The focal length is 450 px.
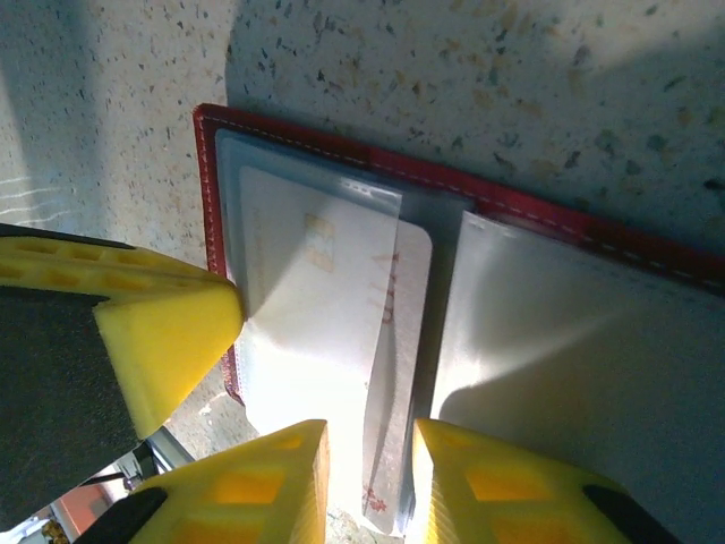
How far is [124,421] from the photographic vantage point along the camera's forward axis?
0.099 metres

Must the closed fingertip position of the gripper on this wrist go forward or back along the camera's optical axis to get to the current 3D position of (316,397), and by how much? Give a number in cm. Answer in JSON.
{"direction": "forward", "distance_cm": 2.3}

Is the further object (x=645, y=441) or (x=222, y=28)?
(x=222, y=28)

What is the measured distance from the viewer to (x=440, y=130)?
0.253 ft

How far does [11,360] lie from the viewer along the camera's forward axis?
85 millimetres

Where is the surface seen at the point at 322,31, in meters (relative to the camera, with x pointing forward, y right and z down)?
(0.087, -0.008, -0.049)

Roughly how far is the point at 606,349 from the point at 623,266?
0.013 m

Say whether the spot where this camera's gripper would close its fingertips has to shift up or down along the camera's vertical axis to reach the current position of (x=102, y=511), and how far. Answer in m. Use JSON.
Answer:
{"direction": "down", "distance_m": 0.294}

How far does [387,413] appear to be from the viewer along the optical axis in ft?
0.321

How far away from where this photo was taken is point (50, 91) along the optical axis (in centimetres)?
20.9

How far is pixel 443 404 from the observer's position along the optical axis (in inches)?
3.53

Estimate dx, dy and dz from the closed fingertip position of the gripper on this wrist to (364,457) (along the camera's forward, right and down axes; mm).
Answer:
(16, -1, 10)

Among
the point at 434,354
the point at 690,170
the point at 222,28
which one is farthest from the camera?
the point at 222,28

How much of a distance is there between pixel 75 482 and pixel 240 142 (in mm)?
86

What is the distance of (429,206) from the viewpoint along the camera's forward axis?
0.077m

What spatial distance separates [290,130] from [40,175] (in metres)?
0.257

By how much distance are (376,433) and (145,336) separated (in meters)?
0.056

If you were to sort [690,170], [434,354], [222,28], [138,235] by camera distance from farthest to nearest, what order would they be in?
[138,235] > [222,28] > [434,354] > [690,170]

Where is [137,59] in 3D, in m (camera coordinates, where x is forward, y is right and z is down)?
(0.141, -0.073, -0.070)

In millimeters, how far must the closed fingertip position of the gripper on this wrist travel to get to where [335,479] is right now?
37

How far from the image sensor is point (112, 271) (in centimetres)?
10.8

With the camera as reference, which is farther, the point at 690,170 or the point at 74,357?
the point at 74,357

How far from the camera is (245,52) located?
10.5 centimetres

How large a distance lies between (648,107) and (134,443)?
4.63 inches

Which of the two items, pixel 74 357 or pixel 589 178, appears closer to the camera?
pixel 589 178

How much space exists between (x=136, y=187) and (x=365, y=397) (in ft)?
0.441

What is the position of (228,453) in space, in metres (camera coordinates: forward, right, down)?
(0.074, -0.023, 0.030)
